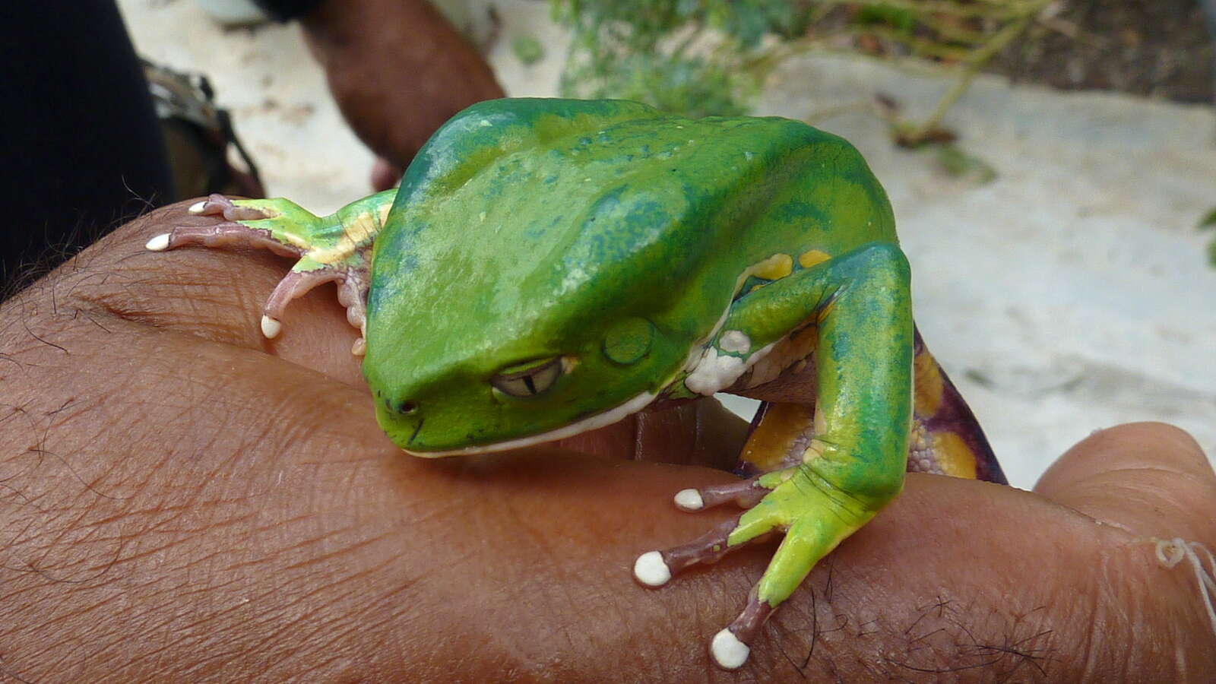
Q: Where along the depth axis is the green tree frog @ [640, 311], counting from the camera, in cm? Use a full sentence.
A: The camera sees the green tree frog @ [640, 311] at a depth of 17.1 cm.
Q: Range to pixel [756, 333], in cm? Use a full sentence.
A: The camera is separated from pixel [756, 333] by 18.4 cm.
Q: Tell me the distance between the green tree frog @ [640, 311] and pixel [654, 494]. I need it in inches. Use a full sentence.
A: Taking depth into account, the green tree frog @ [640, 311] and pixel [654, 494] are 0.9 in apart.
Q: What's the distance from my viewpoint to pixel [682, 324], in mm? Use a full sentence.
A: The distance between the lens and pixel [682, 324] is 176 mm.
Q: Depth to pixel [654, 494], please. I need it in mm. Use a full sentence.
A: Pixel [654, 494] appears at a camera distance of 174 mm.
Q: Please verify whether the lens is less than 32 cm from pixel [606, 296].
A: yes
